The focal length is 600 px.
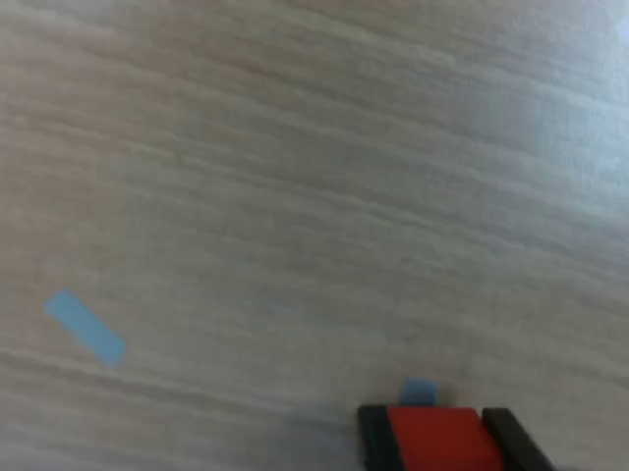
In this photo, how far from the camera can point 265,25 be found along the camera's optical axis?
0.15 m

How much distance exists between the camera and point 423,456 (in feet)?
0.46

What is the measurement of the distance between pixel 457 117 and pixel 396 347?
65 mm

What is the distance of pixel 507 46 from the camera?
155 mm

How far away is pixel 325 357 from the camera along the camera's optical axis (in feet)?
0.55

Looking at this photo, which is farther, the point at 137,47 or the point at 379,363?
the point at 379,363

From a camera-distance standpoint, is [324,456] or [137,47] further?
[324,456]

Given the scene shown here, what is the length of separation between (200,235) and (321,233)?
0.105ft

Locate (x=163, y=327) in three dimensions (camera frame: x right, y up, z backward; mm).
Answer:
(-40, -24, -161)

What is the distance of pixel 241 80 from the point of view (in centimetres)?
15.0

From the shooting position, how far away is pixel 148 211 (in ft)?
0.51

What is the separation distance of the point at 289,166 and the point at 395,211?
0.03 metres

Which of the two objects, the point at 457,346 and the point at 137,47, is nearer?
the point at 137,47

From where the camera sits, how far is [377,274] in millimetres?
163

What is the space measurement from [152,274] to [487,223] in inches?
3.56

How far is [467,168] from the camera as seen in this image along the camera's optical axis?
160mm

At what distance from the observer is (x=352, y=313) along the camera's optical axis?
16.5 centimetres

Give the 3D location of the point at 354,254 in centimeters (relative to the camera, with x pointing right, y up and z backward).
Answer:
(1.1, -0.5, -16.2)

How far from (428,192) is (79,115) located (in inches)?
3.57

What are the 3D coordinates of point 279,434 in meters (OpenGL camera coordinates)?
(-0.010, -0.055, -0.170)

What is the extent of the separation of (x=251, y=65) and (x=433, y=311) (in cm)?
8.2
